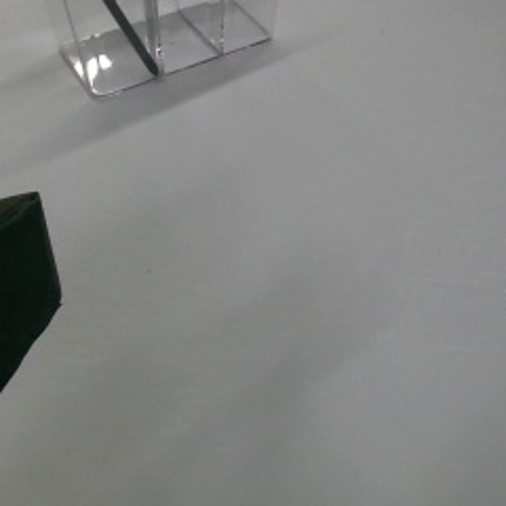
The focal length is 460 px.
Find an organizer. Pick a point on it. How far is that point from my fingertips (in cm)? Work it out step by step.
Where the fingertips would meet: at (277, 233), depth ~ 10.8 cm
Organizer: at (131, 41), depth ~ 24.3 cm
Forward = object depth - fingertip depth = 24.3 - 10.8 = 13.5 cm
Right of the fingertips ~ -7.2 cm
Down from the fingertips ~ -10.8 cm
Distance = sqrt(forward**2 + right**2 + down**2) = sqrt(13.5**2 + (-7.2)**2 + (-10.8)**2) = 18.7 cm
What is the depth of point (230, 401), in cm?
17.6
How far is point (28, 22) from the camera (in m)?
0.296
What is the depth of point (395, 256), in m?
0.219
